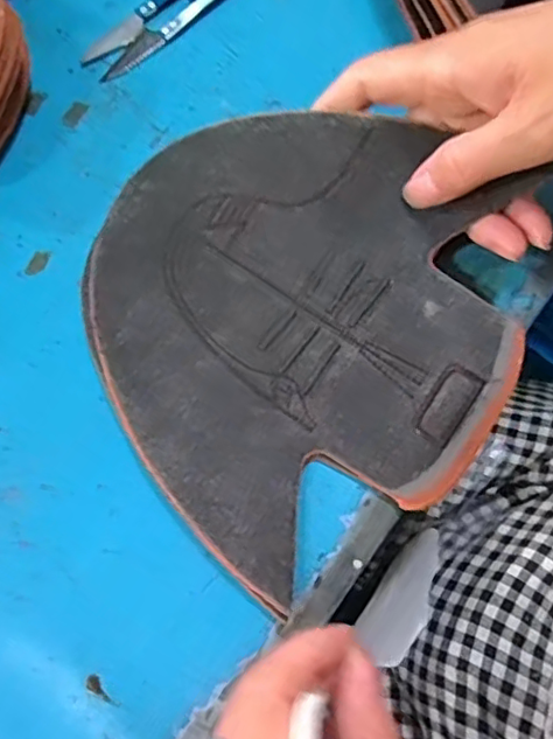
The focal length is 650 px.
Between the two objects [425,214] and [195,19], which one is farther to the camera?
[195,19]

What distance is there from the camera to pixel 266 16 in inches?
13.07

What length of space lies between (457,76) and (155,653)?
239 millimetres

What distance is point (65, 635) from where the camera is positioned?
24.1 centimetres

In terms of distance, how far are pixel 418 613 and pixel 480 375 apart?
0.391 feet

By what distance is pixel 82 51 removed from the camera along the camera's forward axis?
31.9 cm

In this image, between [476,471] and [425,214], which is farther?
[476,471]

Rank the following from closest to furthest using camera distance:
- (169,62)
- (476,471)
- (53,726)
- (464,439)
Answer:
1. (53,726)
2. (464,439)
3. (169,62)
4. (476,471)

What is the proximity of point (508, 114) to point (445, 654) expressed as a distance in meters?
0.220

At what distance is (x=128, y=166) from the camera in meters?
0.303

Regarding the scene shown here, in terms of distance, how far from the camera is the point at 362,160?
0.898 ft

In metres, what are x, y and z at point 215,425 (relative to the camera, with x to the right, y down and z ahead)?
(-0.024, 0.022, 0.260)

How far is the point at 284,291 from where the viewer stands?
0.275 m

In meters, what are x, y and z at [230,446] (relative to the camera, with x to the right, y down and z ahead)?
(-0.018, 0.030, 0.258)

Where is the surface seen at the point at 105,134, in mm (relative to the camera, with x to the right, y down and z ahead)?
(-81, -111, 308)

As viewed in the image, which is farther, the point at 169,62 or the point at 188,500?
the point at 169,62

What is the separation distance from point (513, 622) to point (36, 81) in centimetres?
33.0

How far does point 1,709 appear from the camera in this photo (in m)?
0.234

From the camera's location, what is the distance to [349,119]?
270 mm

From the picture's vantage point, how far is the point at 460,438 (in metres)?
0.265

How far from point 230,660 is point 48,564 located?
78mm

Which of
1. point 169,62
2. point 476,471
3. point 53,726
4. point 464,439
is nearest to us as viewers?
point 53,726

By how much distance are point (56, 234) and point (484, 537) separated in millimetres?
246
